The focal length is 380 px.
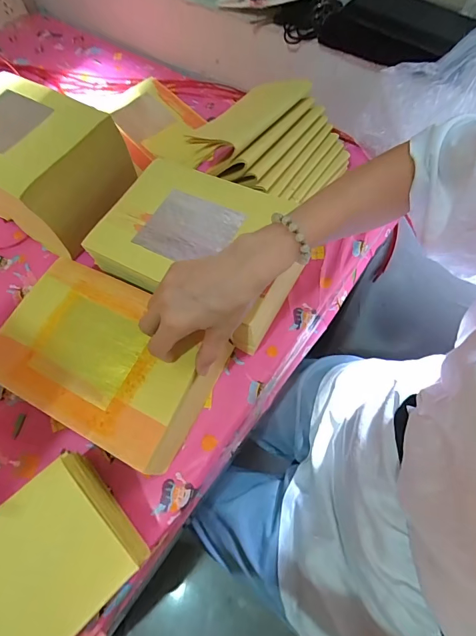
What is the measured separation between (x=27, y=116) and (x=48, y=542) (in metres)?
0.500

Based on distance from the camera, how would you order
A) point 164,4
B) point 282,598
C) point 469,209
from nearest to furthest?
point 469,209 < point 282,598 < point 164,4

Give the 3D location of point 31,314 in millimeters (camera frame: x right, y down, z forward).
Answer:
(-242, -6, 433)

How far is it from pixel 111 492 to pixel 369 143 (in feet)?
1.855

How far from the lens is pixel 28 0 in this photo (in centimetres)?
84.5

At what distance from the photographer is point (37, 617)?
0.318 m

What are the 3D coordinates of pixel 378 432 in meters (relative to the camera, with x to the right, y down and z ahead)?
(0.160, 0.128, 0.456)

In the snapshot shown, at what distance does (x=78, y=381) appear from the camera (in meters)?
0.398

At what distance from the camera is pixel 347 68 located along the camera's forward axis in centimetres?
52.4

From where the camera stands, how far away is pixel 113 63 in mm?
752

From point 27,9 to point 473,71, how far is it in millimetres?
1051

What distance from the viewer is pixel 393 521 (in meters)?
0.405

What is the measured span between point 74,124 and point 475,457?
0.531 metres

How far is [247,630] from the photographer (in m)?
0.981

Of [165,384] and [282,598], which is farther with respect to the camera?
[282,598]

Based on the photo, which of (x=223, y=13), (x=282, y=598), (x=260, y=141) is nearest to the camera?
(x=260, y=141)

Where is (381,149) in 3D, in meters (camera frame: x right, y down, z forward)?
(0.211, -0.248, 0.535)

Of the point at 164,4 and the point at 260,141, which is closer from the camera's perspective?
the point at 260,141

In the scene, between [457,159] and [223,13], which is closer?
[457,159]

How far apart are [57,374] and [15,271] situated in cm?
23.5

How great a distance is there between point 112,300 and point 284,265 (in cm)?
21.6

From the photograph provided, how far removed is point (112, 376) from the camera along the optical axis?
0.401 m

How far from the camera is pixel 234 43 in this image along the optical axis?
1.992 ft
